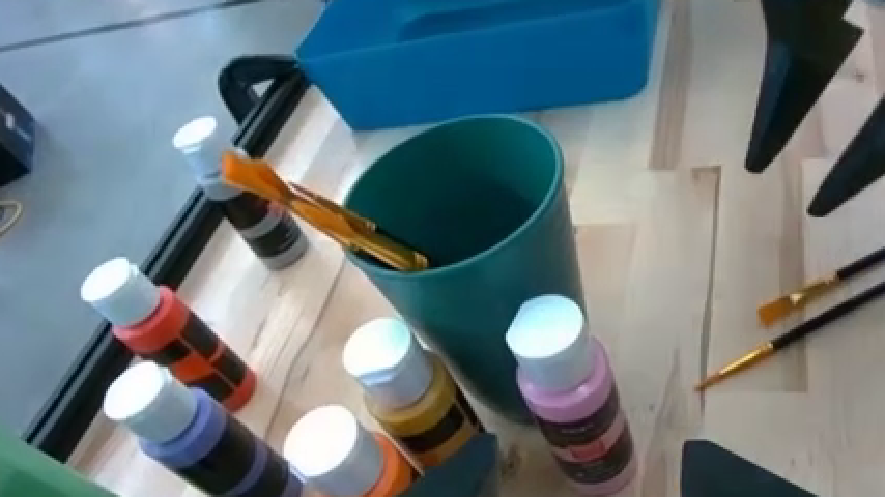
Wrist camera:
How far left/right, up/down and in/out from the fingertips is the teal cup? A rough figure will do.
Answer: 4 cm to the left, 2 cm up, 19 cm forward
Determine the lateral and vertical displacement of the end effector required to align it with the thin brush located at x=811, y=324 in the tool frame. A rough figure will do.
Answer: 12 cm to the right, 4 cm down
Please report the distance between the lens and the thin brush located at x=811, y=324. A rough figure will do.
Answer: 31 cm
